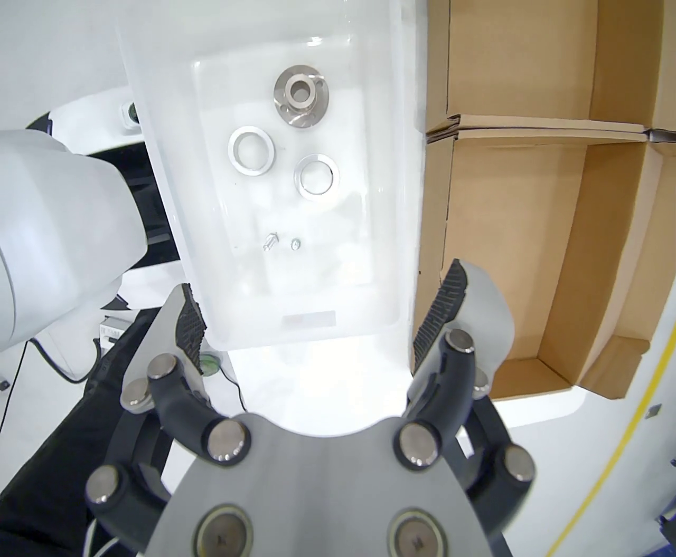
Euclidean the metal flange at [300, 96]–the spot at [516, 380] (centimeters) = 45
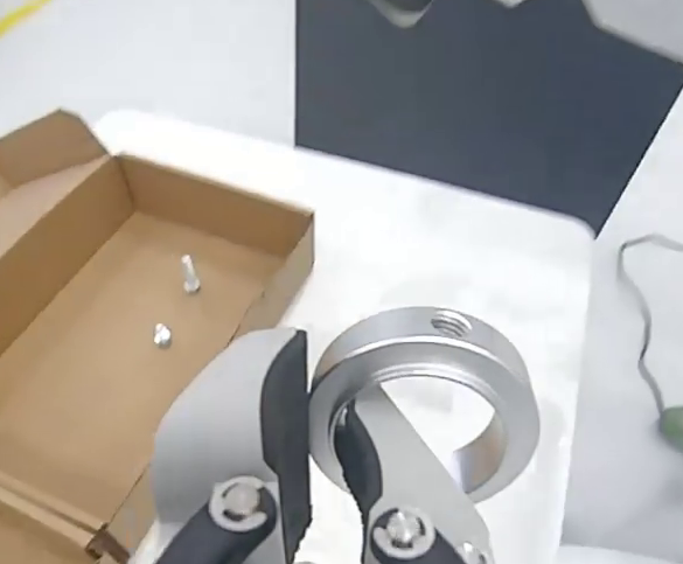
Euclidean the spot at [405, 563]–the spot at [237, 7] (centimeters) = 283
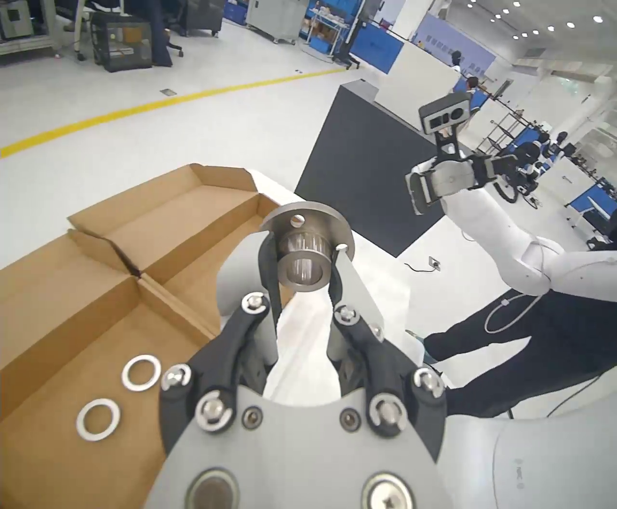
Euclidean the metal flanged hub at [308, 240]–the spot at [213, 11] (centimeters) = 481
